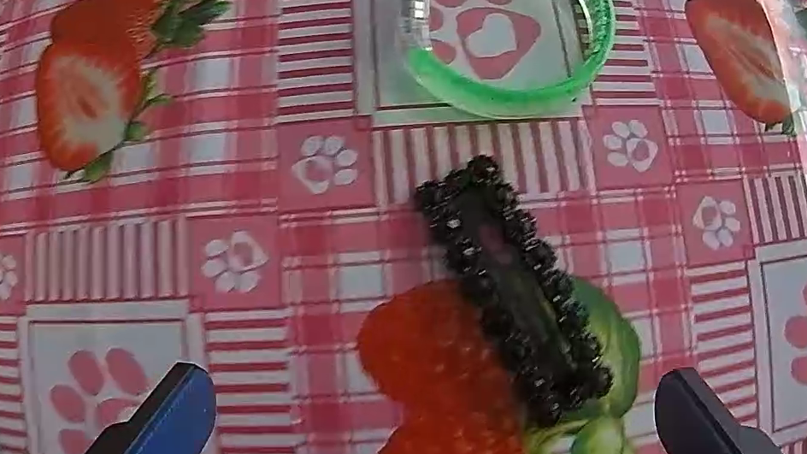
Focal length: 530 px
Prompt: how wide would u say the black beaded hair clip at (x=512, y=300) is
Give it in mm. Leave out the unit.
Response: 27

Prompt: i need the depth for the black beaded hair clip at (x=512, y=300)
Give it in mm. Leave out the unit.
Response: 145

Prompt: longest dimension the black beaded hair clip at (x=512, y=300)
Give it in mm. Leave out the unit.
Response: 79

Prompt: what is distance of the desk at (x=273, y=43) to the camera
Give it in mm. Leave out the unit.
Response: 164

